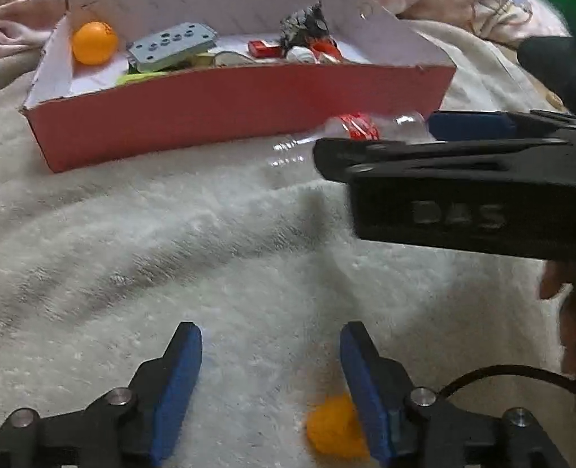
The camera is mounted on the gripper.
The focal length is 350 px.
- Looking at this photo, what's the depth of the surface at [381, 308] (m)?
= 0.151
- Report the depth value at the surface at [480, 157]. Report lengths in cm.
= 7.6
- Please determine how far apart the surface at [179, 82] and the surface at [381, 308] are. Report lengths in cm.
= 14.6
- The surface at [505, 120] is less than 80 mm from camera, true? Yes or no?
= No.
